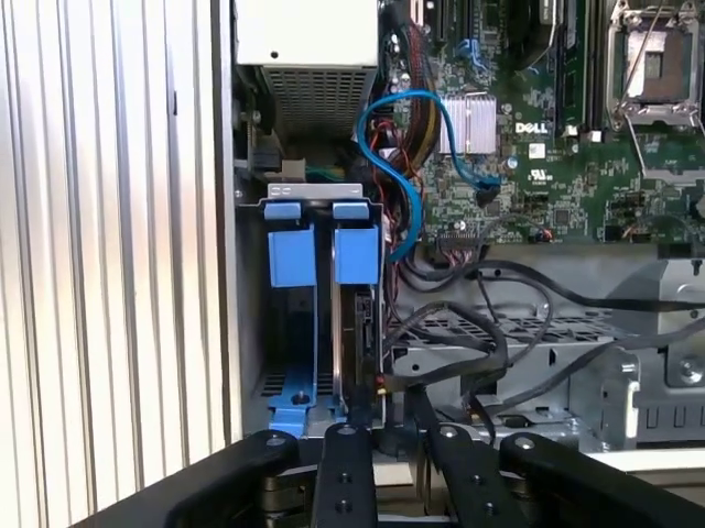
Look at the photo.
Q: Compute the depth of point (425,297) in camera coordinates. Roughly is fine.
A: 36 cm
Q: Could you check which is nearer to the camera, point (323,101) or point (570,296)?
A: point (323,101)
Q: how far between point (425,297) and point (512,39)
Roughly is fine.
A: 20 cm
